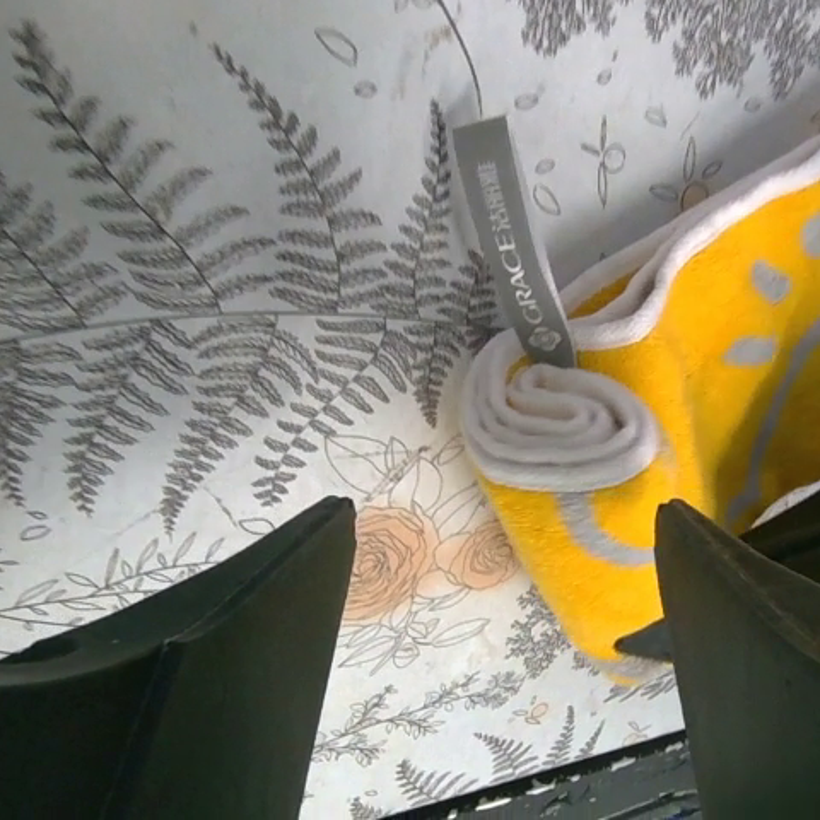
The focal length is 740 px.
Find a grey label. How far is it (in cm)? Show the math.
Location: (484, 152)
Edges: (474, 123), (548, 363)
Span in the image = √((548 − 474)² + (363 − 123)²) = 251 px
True span ≈ 5.5 cm
Distance from the camera = focal length × true span / span in the image = 740 × 5.5 / 251 = 16.2 cm
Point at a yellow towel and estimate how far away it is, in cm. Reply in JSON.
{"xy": [755, 351], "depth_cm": 21.9}
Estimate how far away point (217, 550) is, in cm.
17.6
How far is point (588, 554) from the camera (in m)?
0.185
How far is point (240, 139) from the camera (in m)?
0.137
